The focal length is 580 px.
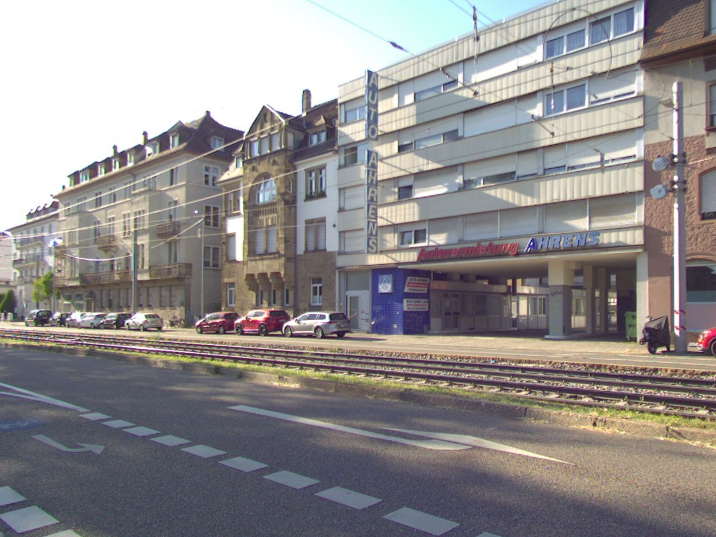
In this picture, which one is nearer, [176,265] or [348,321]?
[348,321]

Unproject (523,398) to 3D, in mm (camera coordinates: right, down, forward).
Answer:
(2788, 2125, 9527)

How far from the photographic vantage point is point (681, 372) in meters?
12.8

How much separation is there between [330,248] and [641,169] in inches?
795

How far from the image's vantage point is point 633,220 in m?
25.0

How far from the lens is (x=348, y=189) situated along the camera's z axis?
1509 inches

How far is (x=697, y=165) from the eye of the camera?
912 inches

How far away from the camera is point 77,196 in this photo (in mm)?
71914

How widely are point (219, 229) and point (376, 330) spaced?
25.4m

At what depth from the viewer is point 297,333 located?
111 feet

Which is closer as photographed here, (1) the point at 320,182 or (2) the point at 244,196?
(1) the point at 320,182

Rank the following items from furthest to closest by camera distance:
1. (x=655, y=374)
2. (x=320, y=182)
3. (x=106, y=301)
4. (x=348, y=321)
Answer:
(x=106, y=301), (x=320, y=182), (x=348, y=321), (x=655, y=374)

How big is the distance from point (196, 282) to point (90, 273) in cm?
2126

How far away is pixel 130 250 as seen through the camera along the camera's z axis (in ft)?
193

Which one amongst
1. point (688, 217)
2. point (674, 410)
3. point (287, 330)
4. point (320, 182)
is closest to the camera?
point (674, 410)

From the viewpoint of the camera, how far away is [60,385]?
11145 millimetres

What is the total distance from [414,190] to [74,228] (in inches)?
1983

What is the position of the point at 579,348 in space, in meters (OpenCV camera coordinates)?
(9.31, 3.27, 23.79)

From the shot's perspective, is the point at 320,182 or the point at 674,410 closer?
the point at 674,410

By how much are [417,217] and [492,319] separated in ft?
37.7

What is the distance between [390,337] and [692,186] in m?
18.1

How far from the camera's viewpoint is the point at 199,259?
177 feet

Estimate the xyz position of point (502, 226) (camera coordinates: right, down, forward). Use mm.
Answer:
(7510, -2108, 29755)
